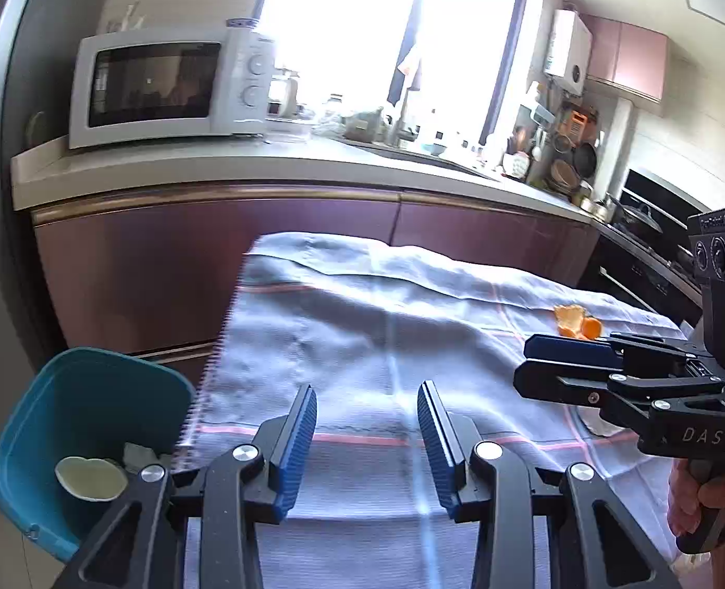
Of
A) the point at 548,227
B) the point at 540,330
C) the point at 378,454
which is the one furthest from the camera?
the point at 548,227

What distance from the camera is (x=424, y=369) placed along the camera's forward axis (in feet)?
0.819

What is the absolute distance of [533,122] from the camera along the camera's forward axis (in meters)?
1.511

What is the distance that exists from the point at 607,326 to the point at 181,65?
916mm

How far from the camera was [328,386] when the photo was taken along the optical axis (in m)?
0.211

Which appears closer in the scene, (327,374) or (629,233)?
(327,374)

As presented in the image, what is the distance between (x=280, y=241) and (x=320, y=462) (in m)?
0.277

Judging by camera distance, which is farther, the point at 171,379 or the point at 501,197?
the point at 501,197

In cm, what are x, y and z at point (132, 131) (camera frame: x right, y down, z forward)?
(-46.2, -33.4, 45.8)

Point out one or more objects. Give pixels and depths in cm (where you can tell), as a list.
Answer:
- cloth-covered table [393,338]: 26.6 cm
- stove [643,244]
- teal trash bin [87,390]
- white microwave [165,87]: 45.0 cm

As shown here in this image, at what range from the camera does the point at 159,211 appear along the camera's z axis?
42.1 cm

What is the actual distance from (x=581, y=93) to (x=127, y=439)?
257.1 centimetres

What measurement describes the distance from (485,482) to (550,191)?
2.310 meters

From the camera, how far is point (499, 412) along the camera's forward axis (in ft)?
0.729

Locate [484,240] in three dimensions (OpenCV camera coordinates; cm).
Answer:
(37.5, -16.9, 93.2)

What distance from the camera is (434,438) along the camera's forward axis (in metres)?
0.090

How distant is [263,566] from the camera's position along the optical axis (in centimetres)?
10.2

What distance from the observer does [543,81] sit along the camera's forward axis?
140.4 cm
